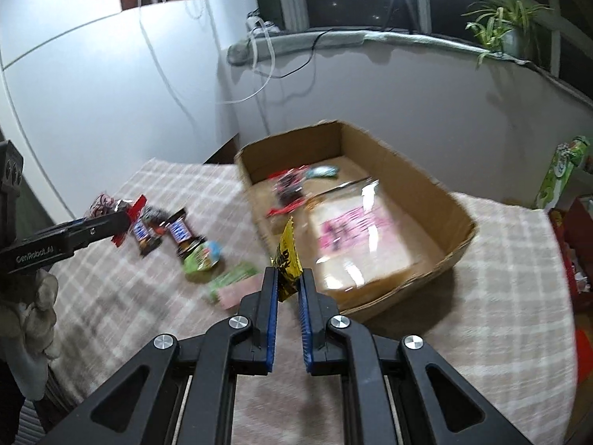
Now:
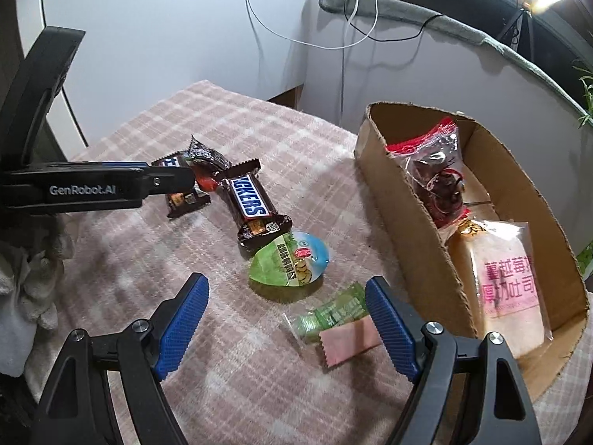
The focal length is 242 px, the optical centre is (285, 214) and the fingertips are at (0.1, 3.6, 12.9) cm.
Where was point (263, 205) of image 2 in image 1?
[187, 232]
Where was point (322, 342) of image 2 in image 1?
[221, 296]
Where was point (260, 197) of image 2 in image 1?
[186, 229]
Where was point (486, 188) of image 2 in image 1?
[363, 168]
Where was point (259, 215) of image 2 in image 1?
[185, 239]
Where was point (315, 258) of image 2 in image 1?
[211, 252]
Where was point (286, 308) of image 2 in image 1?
[206, 285]
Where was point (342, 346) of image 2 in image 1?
[232, 296]
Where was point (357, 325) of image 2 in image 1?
[241, 283]
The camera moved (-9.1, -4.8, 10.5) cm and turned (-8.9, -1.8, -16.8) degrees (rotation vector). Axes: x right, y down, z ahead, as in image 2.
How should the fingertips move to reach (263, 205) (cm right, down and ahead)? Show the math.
In image 1: (187, 232)
Lens distortion: too large to triangulate
Depth ≈ 17.4 cm
Right of the camera = (x - centre x) * depth / focal length = (263 - 285) * 17.4 / 242 = -1.6 cm
Down from the camera = (y - centre y) * depth / focal length = (205 - 214) * 17.4 / 242 = -0.6 cm
Offset = (right, down, depth) - fingertips = (-1.6, -0.6, 17.4) - (0.1, 3.6, 12.9) = (-1.7, -4.2, 4.5) cm
Between the fingers? no
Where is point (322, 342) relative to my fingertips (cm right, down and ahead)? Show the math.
In image 1: (221, 296)
Lens distortion: too large to triangulate
Depth ≈ 11.8 cm
Right of the camera ≈ 2.1 cm
Down from the camera ≈ 7.0 cm
Offset = (right, down, depth) - fingertips = (2.1, 7.0, 11.8) - (0.1, 3.6, 12.9) = (2.0, 3.4, -1.1) cm
Between the fingers? no
